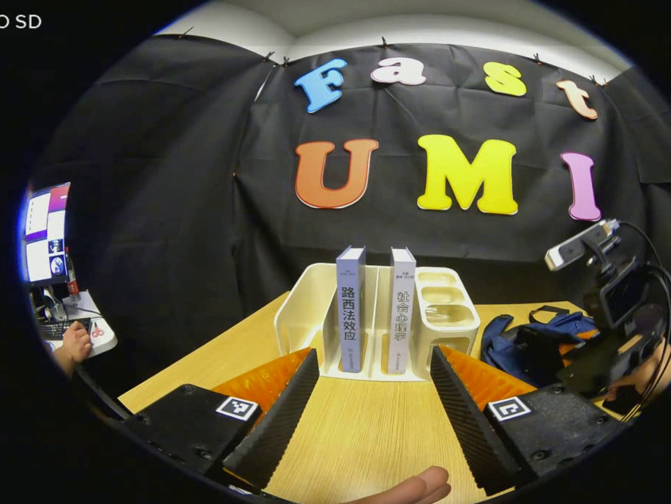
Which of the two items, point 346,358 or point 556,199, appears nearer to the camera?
point 346,358

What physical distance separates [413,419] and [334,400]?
12.1 centimetres

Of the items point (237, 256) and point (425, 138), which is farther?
point (237, 256)

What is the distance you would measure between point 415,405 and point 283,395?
286 millimetres

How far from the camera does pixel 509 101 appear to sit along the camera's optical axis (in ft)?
1.621

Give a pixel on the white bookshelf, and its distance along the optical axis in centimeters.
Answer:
(298, 302), 45.1 centimeters

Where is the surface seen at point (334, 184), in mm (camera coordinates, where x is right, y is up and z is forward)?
(-9, 260, 767)

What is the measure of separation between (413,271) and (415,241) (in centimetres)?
38.6

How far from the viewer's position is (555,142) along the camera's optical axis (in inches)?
17.52

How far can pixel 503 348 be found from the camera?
0.316 m

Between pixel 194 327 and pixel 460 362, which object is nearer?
pixel 460 362

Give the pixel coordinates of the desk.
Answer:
[360, 434]

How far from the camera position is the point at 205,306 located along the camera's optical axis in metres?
0.750

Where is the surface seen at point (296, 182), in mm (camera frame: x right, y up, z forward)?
(-148, 283, 797)

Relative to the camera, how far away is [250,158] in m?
0.829

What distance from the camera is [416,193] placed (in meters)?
0.675

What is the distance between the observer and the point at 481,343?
390 mm

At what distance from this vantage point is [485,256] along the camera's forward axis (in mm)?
604

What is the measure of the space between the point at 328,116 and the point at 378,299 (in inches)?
30.37
